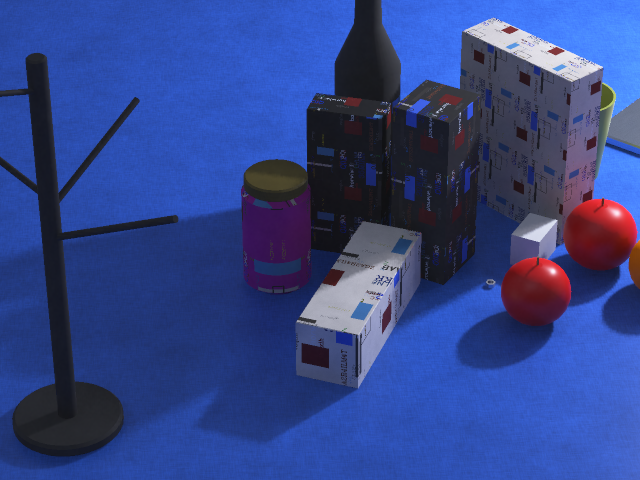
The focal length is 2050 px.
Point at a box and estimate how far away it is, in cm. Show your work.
Pixel: (437, 174)
Opposite edges: (429, 280), (438, 83)
Span in the image = √((438 - 429)² + (280 - 83)²) = 197 px
True span ≈ 22.4 cm
Distance from the camera = focal length · true span / span in the image = 2050 · 22.4 / 197 = 233.1 cm
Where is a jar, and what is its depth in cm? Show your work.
Pixel: (276, 226)
Opposite edges: (276, 159), (276, 294)
Span in the image = 294 - 159 = 135 px
True span ≈ 15.0 cm
Distance from the camera = focal length · true span / span in the image = 2050 · 15.0 / 135 = 227.8 cm
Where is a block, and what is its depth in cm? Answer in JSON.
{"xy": [533, 238], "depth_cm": 231.1}
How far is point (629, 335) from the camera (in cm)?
222.1
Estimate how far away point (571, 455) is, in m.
2.05
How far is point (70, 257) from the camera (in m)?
2.36
